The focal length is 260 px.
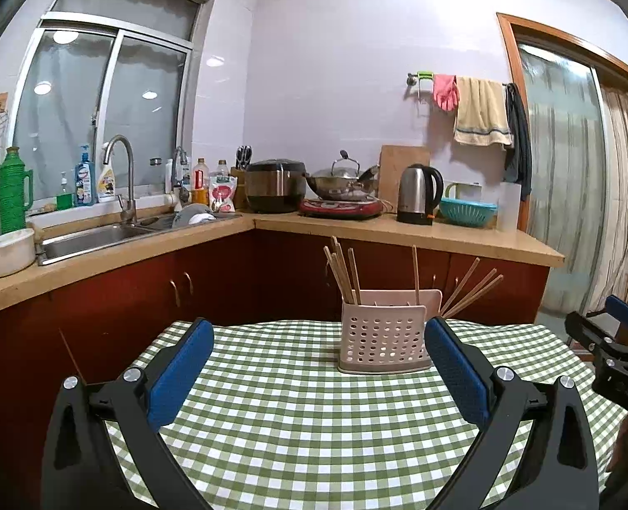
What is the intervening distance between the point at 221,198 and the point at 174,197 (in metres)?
0.244

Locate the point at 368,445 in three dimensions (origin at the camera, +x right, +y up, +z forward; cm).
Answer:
(7.3, -26.2, 27.5)

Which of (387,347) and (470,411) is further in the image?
(387,347)

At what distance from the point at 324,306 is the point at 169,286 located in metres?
0.546

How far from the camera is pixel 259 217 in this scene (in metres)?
1.015

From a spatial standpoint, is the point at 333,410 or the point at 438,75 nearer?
the point at 333,410

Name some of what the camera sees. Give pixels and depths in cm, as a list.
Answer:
- green checked cloth [303, 438]: 29.2 cm
- pink perforated utensil holder [383, 343]: 40.8 cm

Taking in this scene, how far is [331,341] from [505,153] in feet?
3.955

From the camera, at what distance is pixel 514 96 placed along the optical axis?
76.5 centimetres

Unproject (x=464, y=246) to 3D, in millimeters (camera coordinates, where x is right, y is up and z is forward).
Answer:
(442, 22, 660)

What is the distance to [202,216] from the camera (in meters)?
0.922

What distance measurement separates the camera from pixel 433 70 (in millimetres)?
980

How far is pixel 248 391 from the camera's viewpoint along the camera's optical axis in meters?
0.378

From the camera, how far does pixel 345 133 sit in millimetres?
1291

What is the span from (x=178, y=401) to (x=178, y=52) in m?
1.905

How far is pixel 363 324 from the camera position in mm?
400

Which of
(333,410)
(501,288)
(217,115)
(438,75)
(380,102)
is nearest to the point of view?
(333,410)

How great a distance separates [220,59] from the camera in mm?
1218
